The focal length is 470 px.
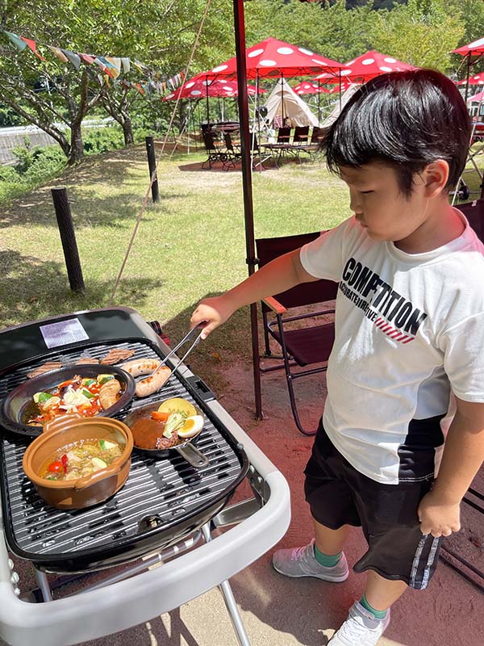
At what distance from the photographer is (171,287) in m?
5.35

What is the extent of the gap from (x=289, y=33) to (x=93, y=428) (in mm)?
37118

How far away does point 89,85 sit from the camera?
15.5 meters

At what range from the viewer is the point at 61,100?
15820mm

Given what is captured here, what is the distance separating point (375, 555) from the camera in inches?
55.9

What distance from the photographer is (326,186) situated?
10734 mm

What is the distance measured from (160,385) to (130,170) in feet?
42.2

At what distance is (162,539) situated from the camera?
102 centimetres

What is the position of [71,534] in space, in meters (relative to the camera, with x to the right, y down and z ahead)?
(-0.36, 0.45, 1.00)

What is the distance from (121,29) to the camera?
9.05 meters

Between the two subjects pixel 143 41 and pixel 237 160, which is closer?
pixel 143 41

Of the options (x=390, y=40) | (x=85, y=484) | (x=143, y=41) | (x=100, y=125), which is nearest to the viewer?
(x=85, y=484)

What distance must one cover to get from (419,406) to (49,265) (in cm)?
580

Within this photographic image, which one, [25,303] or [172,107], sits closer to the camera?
[25,303]

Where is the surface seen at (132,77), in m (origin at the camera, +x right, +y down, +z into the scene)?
(-3.42, -7.69, 14.80)

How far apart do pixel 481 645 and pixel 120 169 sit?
43.9 ft

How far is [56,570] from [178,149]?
19694 millimetres

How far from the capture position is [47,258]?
20.9ft

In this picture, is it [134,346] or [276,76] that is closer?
[134,346]

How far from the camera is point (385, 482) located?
1301mm

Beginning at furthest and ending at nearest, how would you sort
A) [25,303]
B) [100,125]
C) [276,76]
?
1. [100,125]
2. [276,76]
3. [25,303]

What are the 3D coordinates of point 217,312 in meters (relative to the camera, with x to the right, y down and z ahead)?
(-0.08, -0.03, 1.50)

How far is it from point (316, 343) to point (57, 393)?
1771 mm
